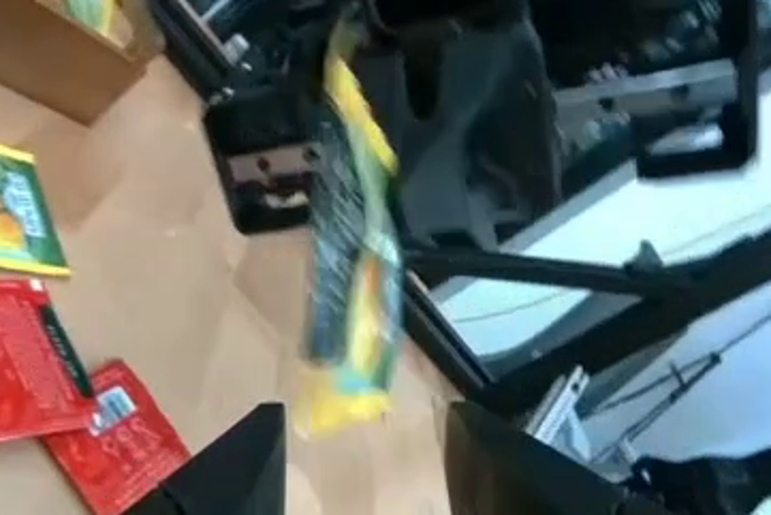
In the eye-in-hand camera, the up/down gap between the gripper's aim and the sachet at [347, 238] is 1.8 centimetres up.
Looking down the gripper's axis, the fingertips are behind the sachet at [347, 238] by 5.3 centimetres.
